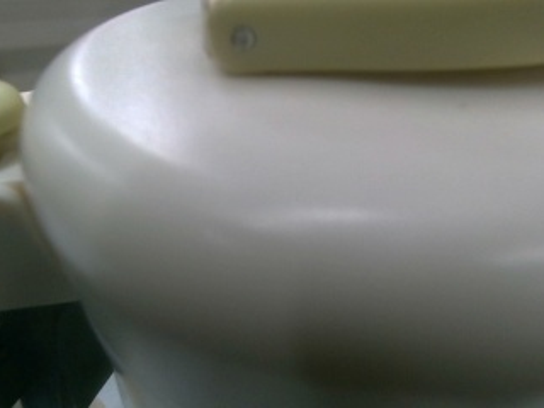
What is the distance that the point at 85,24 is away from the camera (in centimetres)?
128.6

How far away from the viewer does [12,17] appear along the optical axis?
1151mm

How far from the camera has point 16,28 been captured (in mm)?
1168

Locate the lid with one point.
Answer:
[340,255]

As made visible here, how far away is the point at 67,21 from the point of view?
1.247 meters
